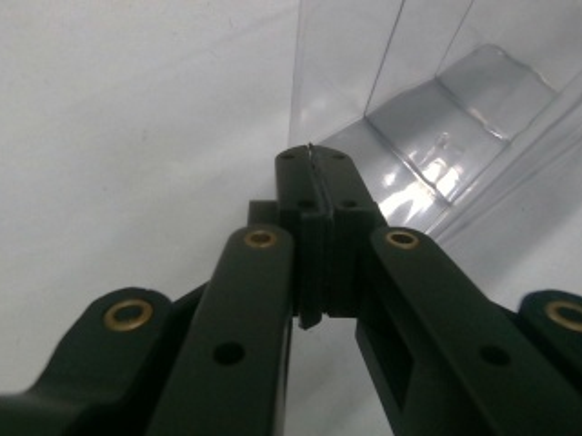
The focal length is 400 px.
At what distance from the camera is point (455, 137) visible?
6.45 inches

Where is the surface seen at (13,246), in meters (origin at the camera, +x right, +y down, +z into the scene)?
(-0.093, 0.009, 0.129)

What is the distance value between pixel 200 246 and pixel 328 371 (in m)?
0.06

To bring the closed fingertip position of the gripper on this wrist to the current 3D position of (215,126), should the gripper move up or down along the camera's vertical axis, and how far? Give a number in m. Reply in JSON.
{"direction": "up", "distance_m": 0.032}

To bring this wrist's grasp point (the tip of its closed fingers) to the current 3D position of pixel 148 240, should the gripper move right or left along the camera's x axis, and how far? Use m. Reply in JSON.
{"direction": "left", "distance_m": 0.051}

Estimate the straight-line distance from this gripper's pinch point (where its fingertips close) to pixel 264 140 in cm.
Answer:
5.7

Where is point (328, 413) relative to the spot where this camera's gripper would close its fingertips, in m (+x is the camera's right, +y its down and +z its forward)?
(0.009, 0.061, 0.007)

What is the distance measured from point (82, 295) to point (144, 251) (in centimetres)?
2.3

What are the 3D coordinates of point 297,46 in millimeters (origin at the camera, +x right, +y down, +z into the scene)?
(3, -79, 181)

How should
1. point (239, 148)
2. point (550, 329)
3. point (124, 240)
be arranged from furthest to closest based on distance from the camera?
point (239, 148) > point (124, 240) > point (550, 329)

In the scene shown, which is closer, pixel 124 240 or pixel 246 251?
pixel 246 251

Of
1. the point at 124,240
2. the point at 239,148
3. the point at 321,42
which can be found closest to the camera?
the point at 124,240

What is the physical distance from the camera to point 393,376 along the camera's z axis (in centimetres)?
7.5

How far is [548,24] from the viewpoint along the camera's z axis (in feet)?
0.66

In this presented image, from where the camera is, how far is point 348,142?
0.16m

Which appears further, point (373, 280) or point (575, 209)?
point (575, 209)

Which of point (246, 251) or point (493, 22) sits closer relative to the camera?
point (246, 251)

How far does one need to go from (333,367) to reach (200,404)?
0.08 metres

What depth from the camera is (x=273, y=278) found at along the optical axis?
7.0 cm

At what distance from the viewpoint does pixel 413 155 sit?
6.23 inches

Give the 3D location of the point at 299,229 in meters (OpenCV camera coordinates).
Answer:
(0.002, 0.003, 0.088)

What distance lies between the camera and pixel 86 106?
6.20 inches

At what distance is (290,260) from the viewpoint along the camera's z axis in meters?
0.07

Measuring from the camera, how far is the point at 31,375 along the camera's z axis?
113 mm

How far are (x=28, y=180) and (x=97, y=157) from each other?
0.03 metres
